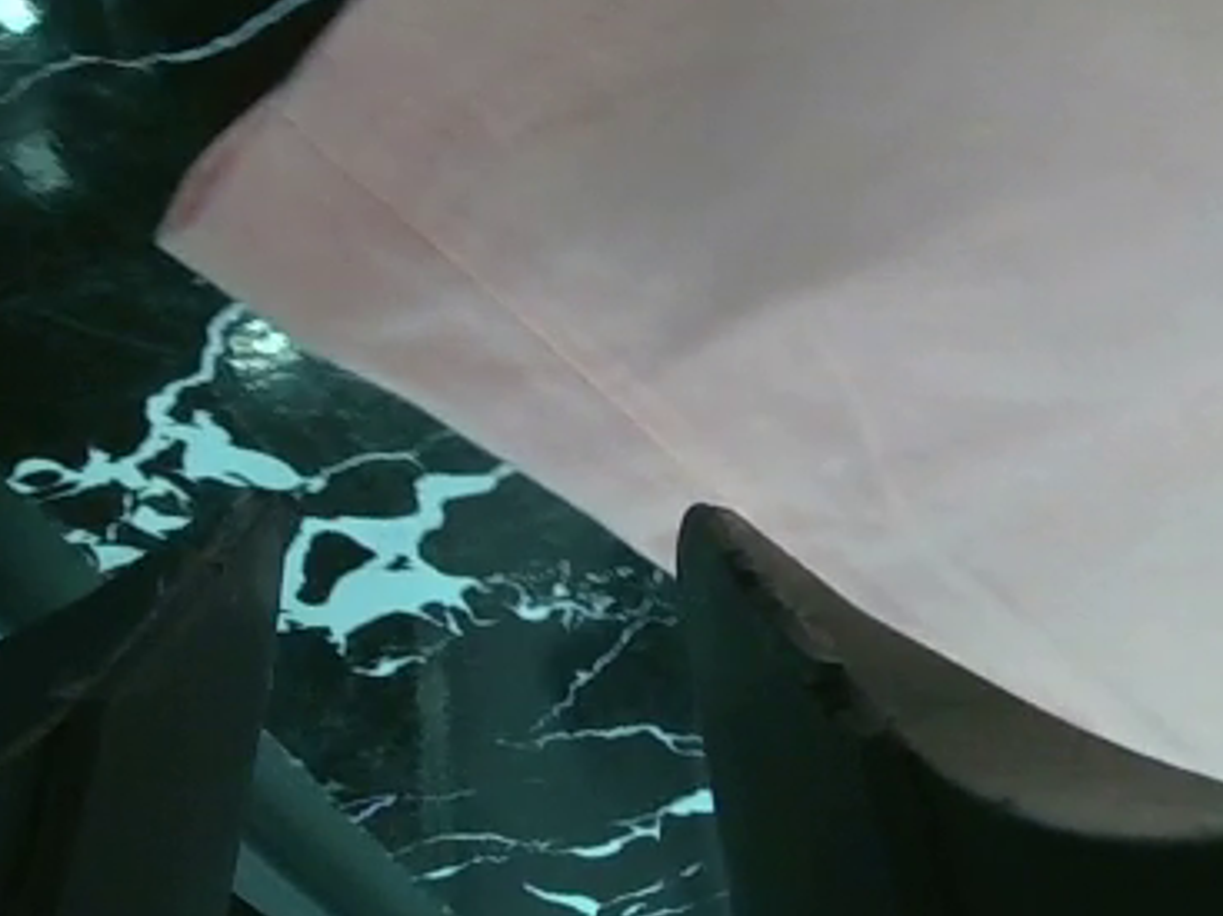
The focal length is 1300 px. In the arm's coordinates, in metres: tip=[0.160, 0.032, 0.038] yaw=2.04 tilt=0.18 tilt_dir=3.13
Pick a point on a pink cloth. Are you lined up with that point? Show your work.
Pink cloth: at (968, 138)
Spot straight below the gripper: (463, 382)
Error right in the picture ≈ 0.061 m
Error up in the picture ≈ 0.033 m
Picture right, in the arm's axes = (cos(yaw), sin(yaw)) = (cos(2.04), sin(2.04)) = (-0.452, 0.892)
Picture up, in the arm's axes = (-sin(yaw), cos(yaw)) = (-0.892, -0.452)
Move = error right * picture right + error up * picture up = 0.061 * (-0.452, 0.892) + 0.033 * (-0.892, -0.452) = (-0.057, 0.039) m
Goal = tip + move = (0.160, 0.032) + (-0.057, 0.039) = (0.103, 0.071) m
Distance to move = sqrt((-0.057)^2 + 0.039^2) = 0.069 m
Lined up (within 0.02 m)? 0.069 >= 0.02, so no
